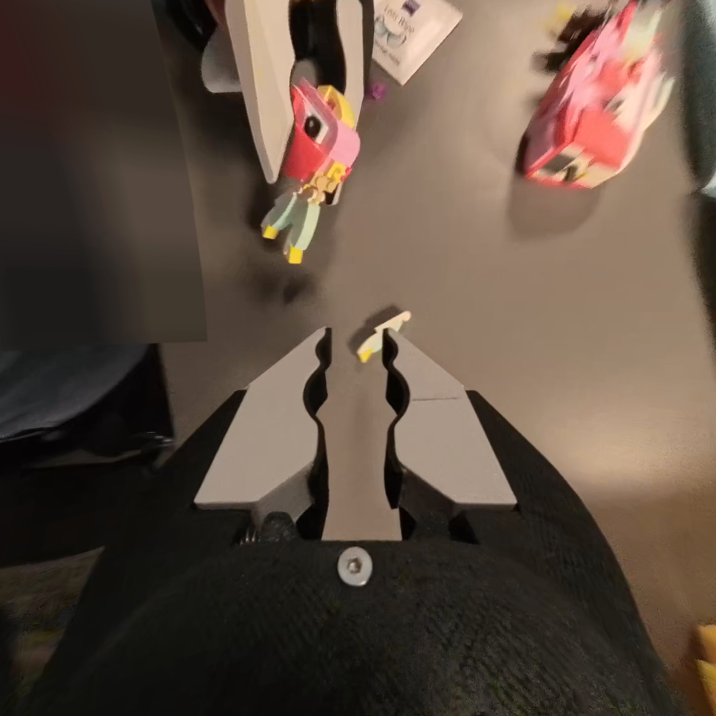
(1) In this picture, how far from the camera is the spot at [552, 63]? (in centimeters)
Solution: About 17.4cm
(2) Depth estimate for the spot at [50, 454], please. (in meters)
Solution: About 0.314m
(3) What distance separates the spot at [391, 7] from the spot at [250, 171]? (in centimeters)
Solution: About 13.1cm
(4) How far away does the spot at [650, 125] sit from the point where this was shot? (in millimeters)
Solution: About 166mm
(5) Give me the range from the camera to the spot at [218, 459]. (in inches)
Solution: About 2.9in
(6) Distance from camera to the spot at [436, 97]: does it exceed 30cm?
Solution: No
